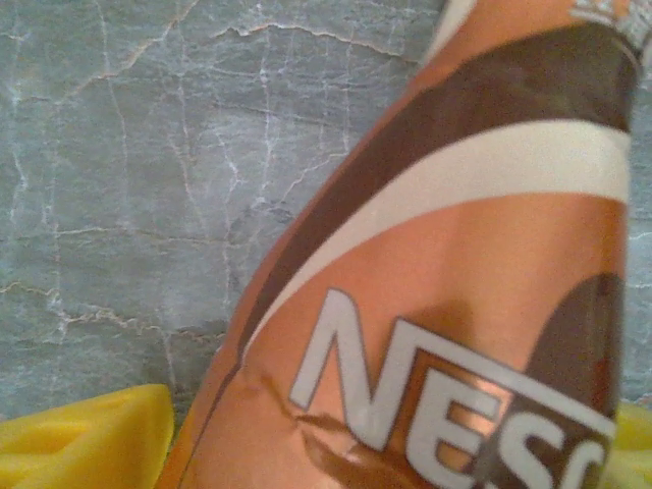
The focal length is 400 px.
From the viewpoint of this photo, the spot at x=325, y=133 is 95 mm away.
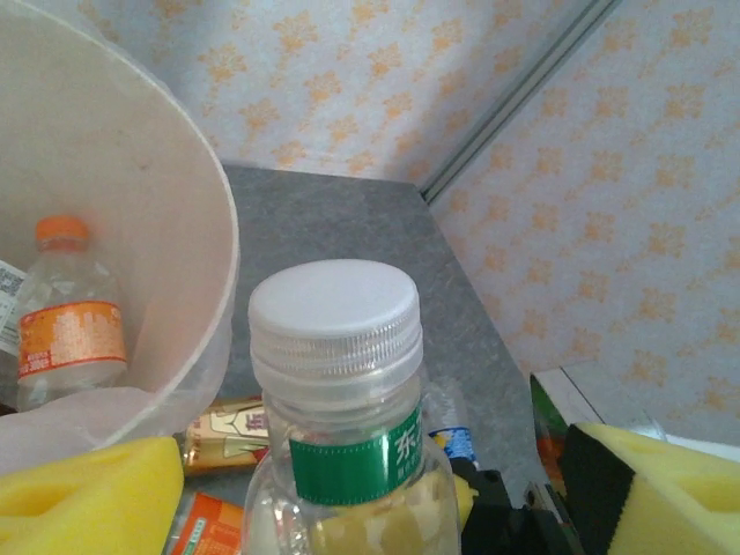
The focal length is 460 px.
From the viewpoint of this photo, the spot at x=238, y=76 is 561 mm away.
